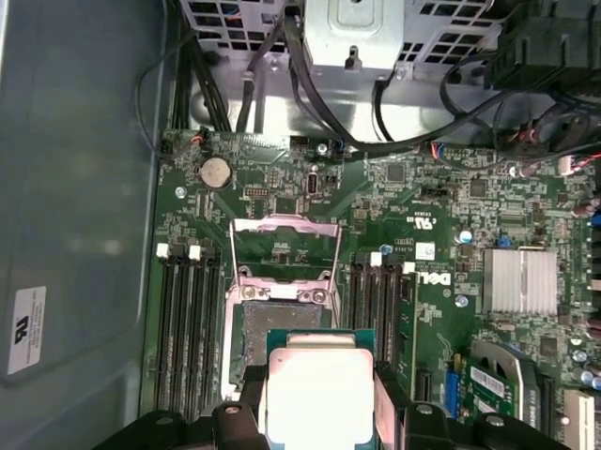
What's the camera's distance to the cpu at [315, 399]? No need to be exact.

15 cm.

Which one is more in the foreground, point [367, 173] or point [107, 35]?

Point [107, 35].

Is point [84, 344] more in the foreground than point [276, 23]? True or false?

True.

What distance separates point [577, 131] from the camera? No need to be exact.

26 cm.

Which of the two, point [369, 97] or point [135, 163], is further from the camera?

Point [369, 97].

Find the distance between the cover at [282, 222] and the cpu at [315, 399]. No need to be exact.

12 cm.

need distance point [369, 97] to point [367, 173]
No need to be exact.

6 cm.

